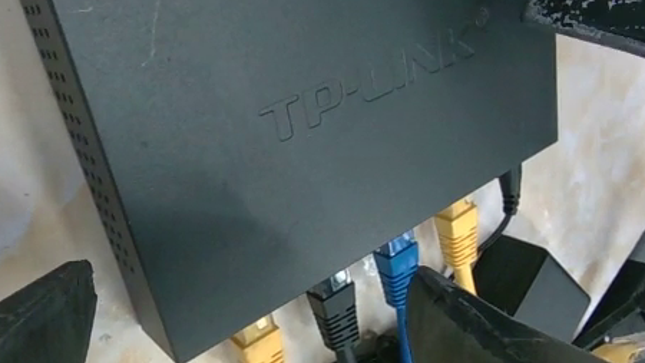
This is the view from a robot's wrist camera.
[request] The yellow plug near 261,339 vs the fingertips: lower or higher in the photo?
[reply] Lower.
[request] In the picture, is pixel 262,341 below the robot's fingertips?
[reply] Yep.
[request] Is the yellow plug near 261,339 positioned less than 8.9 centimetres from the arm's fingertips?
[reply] Yep.
